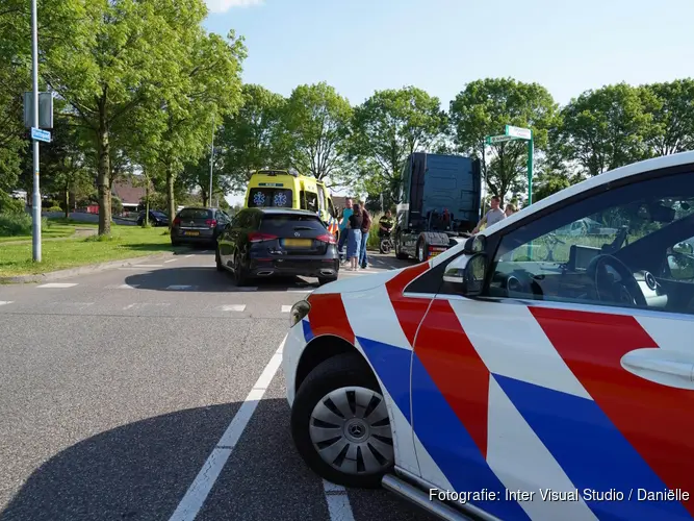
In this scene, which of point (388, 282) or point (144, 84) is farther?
point (144, 84)

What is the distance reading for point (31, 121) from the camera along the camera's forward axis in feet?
39.9

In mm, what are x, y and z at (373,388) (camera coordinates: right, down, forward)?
(131, 642, 2705)

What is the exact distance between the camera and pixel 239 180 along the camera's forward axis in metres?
56.4

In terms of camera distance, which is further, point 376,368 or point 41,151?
point 41,151

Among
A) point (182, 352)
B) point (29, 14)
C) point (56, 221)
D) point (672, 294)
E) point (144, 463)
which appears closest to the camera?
point (672, 294)

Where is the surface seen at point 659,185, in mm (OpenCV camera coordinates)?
(1134, -270, 1932)

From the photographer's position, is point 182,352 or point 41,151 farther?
point 41,151

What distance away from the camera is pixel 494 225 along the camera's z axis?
234cm

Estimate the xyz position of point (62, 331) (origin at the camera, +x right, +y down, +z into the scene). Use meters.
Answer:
(-3.44, 0.86, 6.57)

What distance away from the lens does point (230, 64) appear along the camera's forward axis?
2498 centimetres

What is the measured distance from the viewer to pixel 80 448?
11.1 feet

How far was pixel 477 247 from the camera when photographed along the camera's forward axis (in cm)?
233

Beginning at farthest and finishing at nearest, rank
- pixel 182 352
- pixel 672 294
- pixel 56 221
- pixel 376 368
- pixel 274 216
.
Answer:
pixel 56 221, pixel 274 216, pixel 182 352, pixel 376 368, pixel 672 294

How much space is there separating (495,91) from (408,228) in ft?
104

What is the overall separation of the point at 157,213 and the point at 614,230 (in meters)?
63.2

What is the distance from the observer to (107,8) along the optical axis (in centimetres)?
1780

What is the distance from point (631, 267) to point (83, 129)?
82.4 ft

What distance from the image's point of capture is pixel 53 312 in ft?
25.6

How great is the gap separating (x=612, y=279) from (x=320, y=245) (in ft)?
27.7

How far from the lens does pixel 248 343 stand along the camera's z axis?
244 inches

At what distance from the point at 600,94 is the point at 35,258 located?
138 feet

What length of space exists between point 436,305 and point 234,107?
25.4 m
